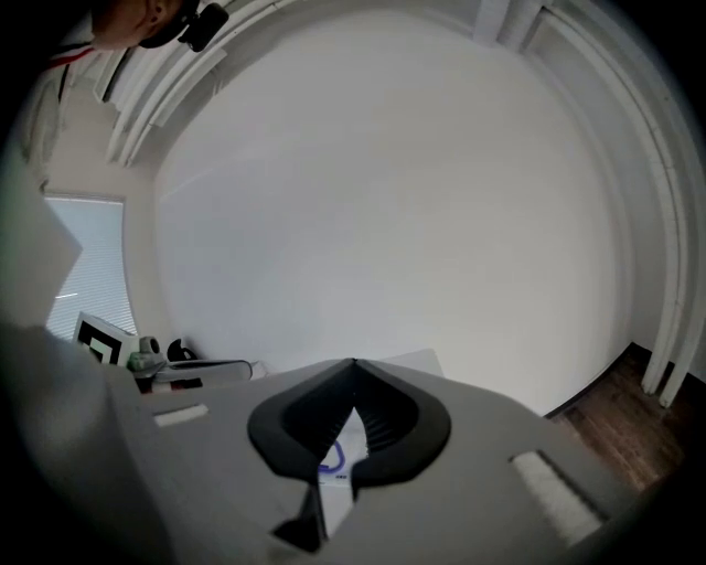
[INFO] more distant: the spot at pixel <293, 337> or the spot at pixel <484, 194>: the spot at pixel <293, 337>
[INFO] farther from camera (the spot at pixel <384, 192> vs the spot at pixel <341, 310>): the spot at pixel <341, 310>
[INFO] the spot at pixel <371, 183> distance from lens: 47 centimeters
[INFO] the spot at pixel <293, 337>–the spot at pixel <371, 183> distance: 61 centimeters
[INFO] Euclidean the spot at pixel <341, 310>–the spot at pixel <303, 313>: 14 centimeters
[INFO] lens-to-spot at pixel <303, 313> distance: 58 centimeters
